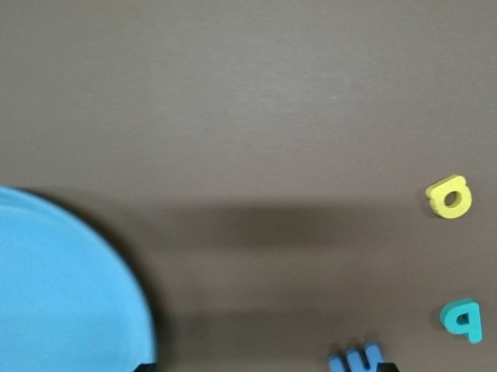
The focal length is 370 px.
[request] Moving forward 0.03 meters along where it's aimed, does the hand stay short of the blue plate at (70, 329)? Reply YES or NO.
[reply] YES
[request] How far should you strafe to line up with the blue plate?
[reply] left 0.136 meters
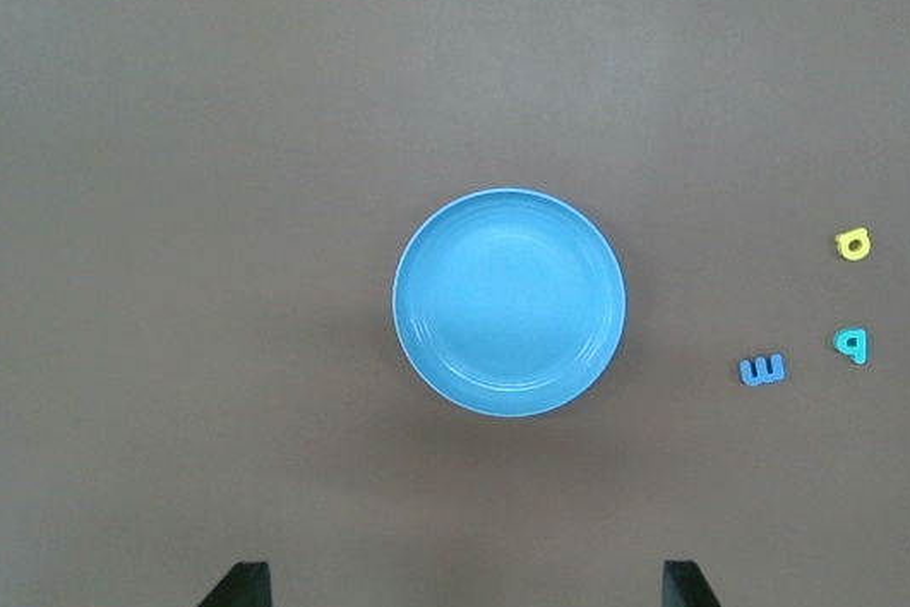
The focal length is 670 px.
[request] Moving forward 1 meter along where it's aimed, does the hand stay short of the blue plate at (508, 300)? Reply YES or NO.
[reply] NO
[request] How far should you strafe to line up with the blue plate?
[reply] right 0.007 meters
